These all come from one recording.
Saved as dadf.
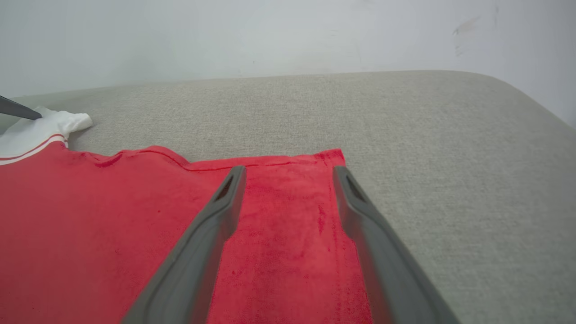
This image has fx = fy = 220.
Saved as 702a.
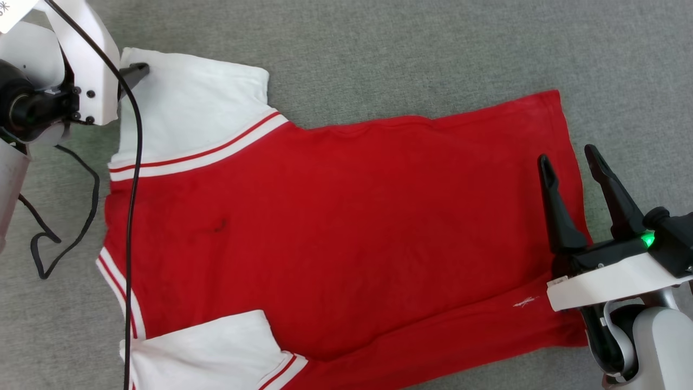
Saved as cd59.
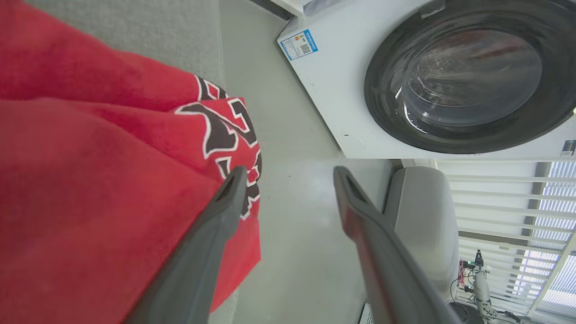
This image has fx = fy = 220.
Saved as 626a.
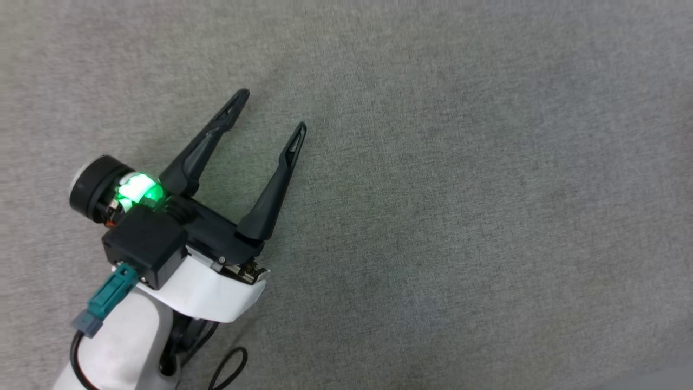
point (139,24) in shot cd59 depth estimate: 130 mm
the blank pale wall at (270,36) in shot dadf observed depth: 457 mm
